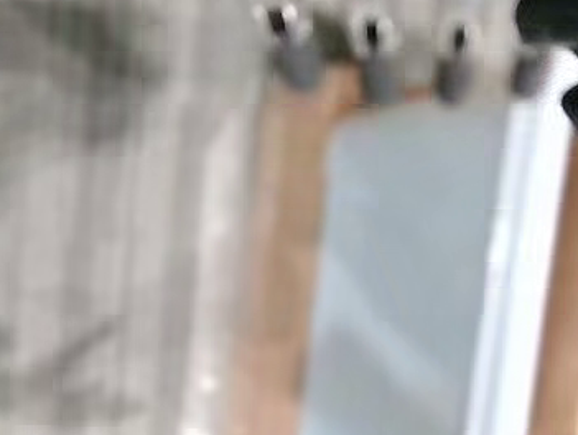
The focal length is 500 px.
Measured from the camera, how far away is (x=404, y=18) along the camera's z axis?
0.410 feet

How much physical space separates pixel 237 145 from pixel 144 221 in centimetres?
13.9

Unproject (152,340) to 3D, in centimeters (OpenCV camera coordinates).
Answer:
(-15.4, 14.3, 64.2)

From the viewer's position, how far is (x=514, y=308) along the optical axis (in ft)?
0.903

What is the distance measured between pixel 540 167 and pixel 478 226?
6.0 centimetres

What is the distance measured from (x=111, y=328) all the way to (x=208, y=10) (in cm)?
37.6

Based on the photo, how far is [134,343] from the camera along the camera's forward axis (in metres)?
0.634

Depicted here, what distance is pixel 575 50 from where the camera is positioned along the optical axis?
0.065m

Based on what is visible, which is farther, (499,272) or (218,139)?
(218,139)

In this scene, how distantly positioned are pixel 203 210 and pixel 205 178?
38 millimetres

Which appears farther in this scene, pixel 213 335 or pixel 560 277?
pixel 213 335

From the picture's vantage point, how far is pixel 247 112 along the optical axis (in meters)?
0.641

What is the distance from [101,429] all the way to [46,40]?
424 millimetres

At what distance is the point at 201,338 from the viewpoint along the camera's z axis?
671 mm

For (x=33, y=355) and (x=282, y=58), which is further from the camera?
(x=33, y=355)

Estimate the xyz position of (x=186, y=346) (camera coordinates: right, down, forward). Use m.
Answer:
(-0.120, 0.158, 0.663)

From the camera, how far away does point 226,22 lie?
0.609 meters

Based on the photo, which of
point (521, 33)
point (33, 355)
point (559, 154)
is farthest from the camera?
point (33, 355)

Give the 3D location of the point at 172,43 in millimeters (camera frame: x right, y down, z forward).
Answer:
(-125, -194, 588)

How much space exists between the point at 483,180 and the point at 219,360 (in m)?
0.483

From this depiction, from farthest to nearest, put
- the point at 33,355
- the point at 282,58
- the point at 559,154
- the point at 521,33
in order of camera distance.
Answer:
the point at 33,355, the point at 559,154, the point at 282,58, the point at 521,33

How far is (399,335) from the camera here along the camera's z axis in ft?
1.259

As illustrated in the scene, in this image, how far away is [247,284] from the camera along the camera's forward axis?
0.660m
